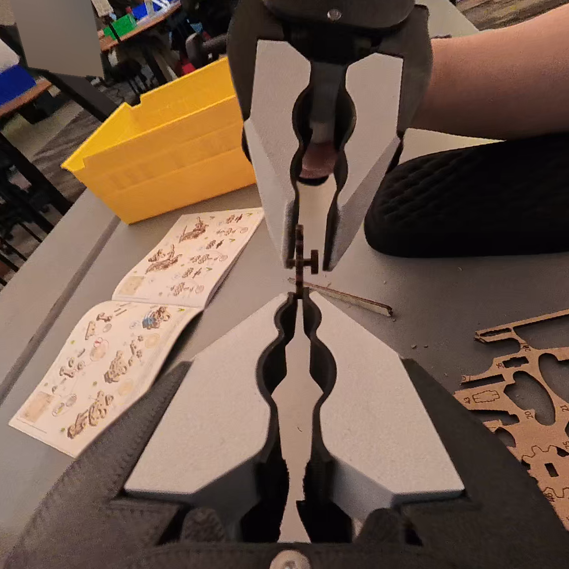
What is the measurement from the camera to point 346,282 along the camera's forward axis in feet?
0.948

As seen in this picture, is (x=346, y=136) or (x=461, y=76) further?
(x=461, y=76)

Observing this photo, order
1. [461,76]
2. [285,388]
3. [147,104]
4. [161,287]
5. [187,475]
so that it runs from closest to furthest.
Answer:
[187,475] < [285,388] < [461,76] < [161,287] < [147,104]

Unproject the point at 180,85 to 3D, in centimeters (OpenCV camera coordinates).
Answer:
(-15.7, -29.8, 59.4)

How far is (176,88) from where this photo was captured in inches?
23.52

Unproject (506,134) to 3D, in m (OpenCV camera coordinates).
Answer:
(0.182, -0.119, 0.297)

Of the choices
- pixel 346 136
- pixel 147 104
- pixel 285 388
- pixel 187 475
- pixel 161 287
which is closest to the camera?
pixel 187 475

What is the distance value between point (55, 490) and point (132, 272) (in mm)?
391

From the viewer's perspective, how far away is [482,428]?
0.231 feet

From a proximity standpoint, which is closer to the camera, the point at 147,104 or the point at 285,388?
the point at 285,388

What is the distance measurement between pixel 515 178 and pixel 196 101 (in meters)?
0.500

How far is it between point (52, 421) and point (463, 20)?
2.890 feet

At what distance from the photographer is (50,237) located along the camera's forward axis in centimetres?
63.9

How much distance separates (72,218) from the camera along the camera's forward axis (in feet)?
2.196

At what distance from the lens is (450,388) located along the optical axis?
0.635 ft

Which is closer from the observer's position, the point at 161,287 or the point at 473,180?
the point at 473,180

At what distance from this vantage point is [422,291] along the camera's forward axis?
0.828 ft

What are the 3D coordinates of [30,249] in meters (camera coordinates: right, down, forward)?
(-1.950, -0.241, 2.888)

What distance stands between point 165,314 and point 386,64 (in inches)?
10.43

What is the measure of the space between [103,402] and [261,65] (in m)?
0.272

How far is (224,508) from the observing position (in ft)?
0.211

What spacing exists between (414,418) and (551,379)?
154 mm

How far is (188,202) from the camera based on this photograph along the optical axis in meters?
0.509
